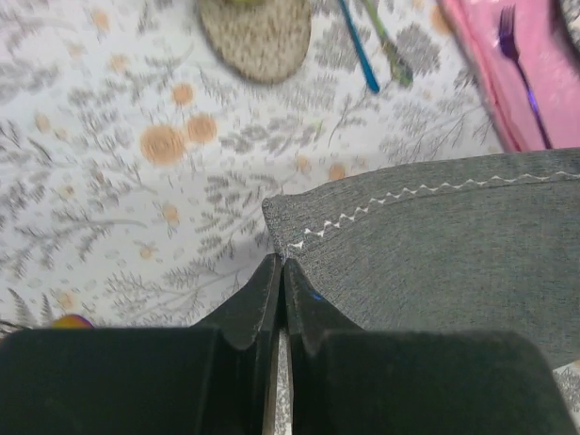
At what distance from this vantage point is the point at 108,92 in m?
0.346

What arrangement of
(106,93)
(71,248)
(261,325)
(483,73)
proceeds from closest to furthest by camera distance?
1. (261,325)
2. (71,248)
3. (106,93)
4. (483,73)

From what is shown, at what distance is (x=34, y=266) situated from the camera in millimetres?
315

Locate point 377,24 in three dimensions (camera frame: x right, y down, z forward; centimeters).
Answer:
(9.8, -21.8, 41.6)

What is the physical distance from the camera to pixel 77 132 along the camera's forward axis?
0.336m

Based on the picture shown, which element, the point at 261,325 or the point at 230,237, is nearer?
the point at 261,325

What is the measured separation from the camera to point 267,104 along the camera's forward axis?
377 millimetres

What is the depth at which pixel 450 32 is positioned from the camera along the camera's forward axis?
0.435 meters

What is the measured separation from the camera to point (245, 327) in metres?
0.078

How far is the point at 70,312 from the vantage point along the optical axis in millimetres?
315

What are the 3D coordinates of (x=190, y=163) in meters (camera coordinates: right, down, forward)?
(-0.095, -0.052, 0.354)

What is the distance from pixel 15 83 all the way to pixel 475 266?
17.66 inches

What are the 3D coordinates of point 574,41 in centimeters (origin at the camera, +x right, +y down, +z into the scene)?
(34.8, -21.4, 45.2)

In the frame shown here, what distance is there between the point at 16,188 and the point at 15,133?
0.051 metres

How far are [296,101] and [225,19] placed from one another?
10.8 cm

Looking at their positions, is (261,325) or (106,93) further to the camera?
(106,93)

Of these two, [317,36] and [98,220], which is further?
[317,36]

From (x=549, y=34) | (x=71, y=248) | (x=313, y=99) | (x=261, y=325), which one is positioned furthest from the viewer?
(x=549, y=34)

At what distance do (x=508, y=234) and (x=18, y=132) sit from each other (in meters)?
0.453

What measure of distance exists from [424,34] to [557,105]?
188 mm

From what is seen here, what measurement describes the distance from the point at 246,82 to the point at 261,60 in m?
0.027

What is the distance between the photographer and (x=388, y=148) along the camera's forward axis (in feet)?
1.309

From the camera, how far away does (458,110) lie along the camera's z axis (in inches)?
16.67
